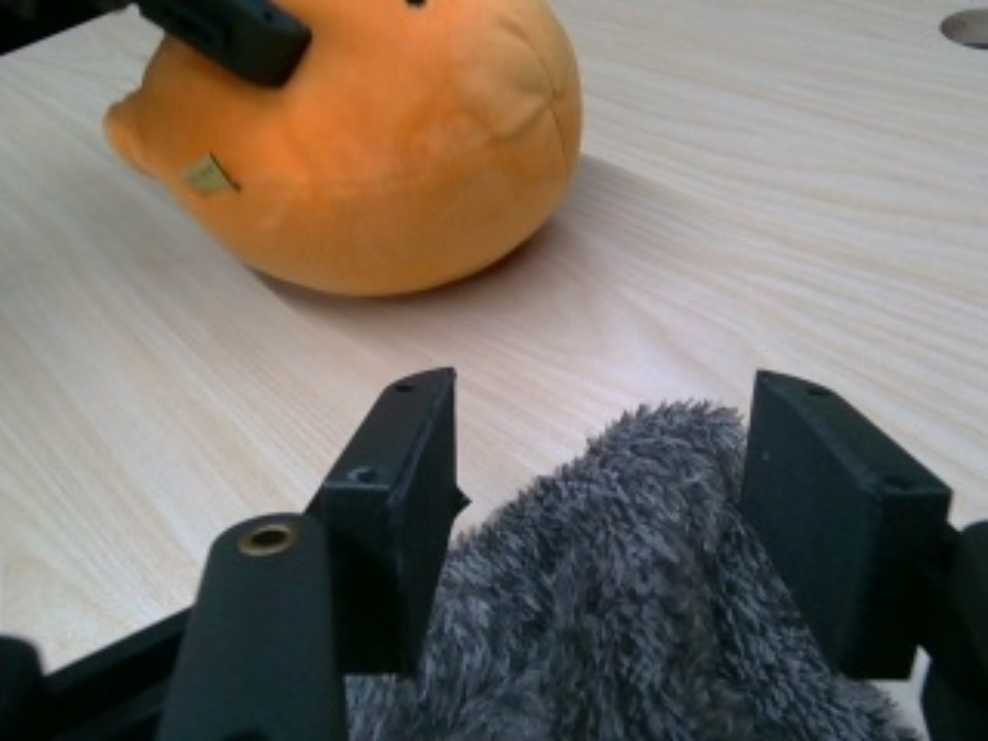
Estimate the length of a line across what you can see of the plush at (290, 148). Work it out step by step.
Actual span: about 14.9 cm
Edge pixels: (115, 148), (578, 148)
Apparent span = 578 - 115 = 463 px
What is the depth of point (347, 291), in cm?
22.4
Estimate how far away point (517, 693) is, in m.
0.121
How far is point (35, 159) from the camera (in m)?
0.364
